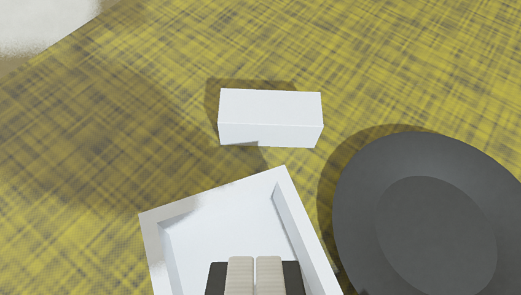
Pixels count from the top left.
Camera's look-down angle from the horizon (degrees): 63
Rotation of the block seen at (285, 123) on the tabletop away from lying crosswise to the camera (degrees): 1
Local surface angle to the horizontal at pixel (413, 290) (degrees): 27
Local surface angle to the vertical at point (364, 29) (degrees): 90
